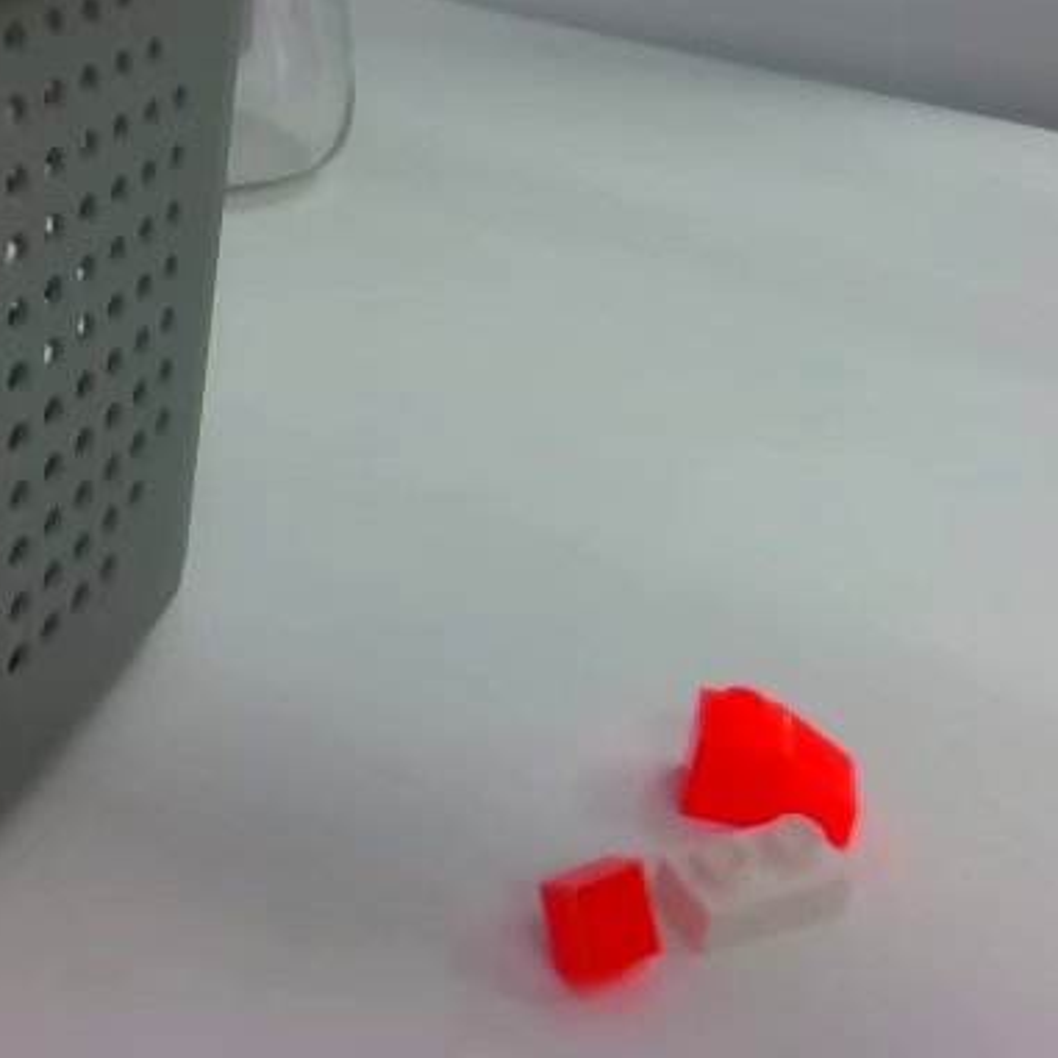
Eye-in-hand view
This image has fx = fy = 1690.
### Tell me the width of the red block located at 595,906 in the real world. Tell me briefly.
Roughly 2 cm.

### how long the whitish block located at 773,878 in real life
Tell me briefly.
It's 3 cm long.

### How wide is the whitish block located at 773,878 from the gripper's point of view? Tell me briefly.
That'd be about 2 cm.

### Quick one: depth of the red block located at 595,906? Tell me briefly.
Around 28 cm.

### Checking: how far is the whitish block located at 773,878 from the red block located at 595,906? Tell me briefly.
I get 4 cm.

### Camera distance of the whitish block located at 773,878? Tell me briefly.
Maybe 29 cm.

